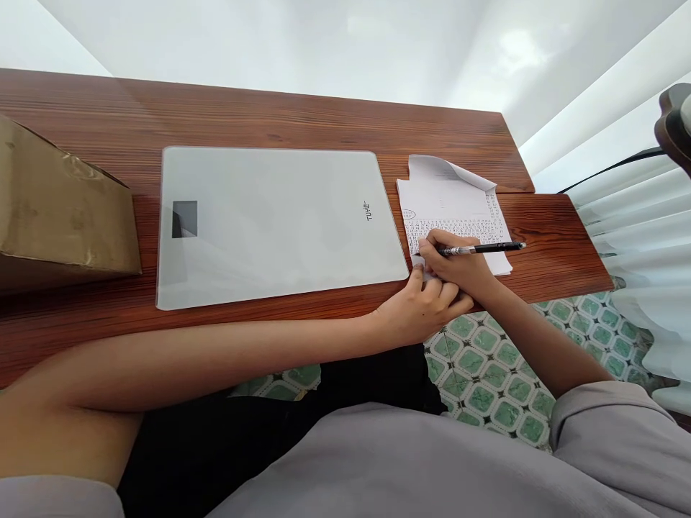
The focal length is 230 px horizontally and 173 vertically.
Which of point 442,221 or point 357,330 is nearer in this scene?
point 357,330

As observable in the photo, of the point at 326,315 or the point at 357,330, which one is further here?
the point at 326,315

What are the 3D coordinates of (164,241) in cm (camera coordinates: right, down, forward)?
(-18.7, -2.4, 28.9)

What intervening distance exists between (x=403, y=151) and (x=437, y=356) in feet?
2.592

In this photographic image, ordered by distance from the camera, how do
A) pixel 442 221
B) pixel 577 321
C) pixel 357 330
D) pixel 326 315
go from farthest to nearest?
pixel 577 321 → pixel 442 221 → pixel 326 315 → pixel 357 330

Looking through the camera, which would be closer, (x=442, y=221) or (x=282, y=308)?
(x=282, y=308)

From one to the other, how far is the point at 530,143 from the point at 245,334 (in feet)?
2.092

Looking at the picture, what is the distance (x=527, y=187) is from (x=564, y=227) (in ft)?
0.384

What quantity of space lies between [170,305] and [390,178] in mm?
340

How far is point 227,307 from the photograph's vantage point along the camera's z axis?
28.3 centimetres

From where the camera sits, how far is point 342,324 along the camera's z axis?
0.761 feet

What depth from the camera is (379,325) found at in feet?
0.758

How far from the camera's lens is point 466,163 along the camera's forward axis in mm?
364

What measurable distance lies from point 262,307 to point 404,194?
27.8 centimetres

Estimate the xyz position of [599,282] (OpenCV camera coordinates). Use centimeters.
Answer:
(42.5, 5.2, 30.3)

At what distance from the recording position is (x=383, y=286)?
29.5 cm

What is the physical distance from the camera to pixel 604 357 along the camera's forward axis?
2.389 feet

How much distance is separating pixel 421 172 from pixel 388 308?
11.20 inches

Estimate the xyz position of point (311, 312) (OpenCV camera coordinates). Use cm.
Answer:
(-3.7, 8.3, 27.7)

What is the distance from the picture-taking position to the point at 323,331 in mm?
228

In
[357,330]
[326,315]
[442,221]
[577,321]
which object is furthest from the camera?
[577,321]

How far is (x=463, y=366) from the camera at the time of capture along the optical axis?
717 mm

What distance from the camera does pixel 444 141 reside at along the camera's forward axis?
0.379 metres
